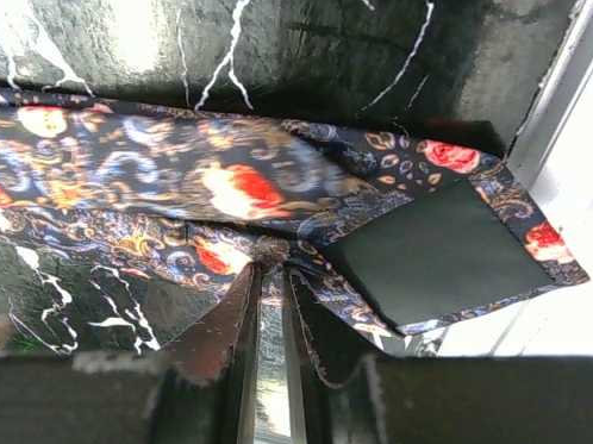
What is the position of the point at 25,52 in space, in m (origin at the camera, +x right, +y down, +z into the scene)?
(-0.067, -0.042, 0.111)

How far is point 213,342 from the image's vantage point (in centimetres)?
8.5

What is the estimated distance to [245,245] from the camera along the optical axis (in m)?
0.134

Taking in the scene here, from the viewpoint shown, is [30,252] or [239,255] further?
[30,252]

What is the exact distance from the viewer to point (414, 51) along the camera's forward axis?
9.4 centimetres

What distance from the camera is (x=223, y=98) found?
0.110 m

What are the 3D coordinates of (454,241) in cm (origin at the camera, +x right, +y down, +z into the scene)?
(4.0, 0.5, 12.0)

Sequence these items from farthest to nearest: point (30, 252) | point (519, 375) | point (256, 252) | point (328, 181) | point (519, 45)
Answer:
point (30, 252) > point (256, 252) > point (328, 181) > point (519, 45) > point (519, 375)

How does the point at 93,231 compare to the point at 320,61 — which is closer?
the point at 320,61

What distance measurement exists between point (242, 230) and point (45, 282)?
109 mm

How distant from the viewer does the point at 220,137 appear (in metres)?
0.111

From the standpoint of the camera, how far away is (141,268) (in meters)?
0.157

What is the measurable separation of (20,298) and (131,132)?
0.134 meters

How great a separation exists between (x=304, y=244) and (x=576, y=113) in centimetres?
7.1

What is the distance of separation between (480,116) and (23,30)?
107 millimetres

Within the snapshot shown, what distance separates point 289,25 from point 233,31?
0.041ft

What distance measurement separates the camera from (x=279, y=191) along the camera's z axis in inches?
4.63

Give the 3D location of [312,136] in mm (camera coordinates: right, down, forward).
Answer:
(4, -20, 107)

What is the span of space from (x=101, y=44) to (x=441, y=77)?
0.252ft

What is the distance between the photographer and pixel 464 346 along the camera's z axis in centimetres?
16.0

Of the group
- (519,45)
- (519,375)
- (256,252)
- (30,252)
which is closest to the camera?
(519,375)

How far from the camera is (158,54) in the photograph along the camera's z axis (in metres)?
0.105

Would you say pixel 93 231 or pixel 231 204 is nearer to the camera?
pixel 231 204
